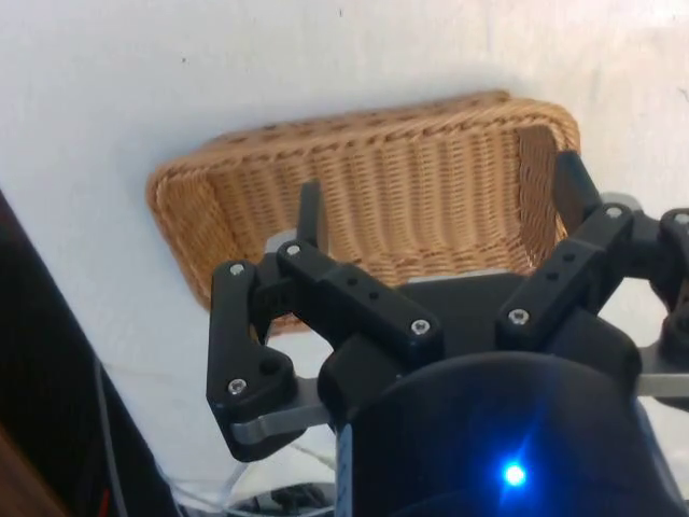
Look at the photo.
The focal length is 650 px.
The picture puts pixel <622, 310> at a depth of 638 millimeters.
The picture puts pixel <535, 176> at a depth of 487 millimeters.
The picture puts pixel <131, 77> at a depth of 467 millimeters.
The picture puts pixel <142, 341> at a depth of 667 millimeters.
